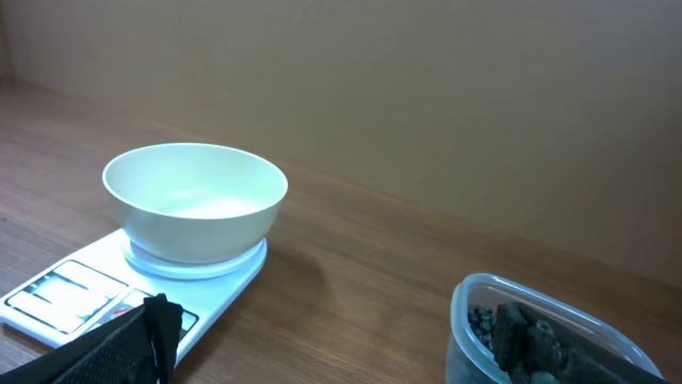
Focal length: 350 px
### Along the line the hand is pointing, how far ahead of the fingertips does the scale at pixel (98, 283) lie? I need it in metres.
Estimated 0.162 metres.

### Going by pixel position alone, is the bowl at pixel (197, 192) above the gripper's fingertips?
Yep.

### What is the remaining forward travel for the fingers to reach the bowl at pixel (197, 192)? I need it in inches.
The bowl at pixel (197, 192) is 11.6 inches ahead.

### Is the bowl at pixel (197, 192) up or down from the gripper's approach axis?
In the gripper's own frame, pointing straight at the bowl at pixel (197, 192) requires the gripper to move down.

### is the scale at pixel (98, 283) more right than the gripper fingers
Nope

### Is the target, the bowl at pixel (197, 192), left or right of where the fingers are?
My answer: left.

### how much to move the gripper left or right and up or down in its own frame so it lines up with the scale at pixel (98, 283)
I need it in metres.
Move 0.207 metres to the left and 0.123 metres down.

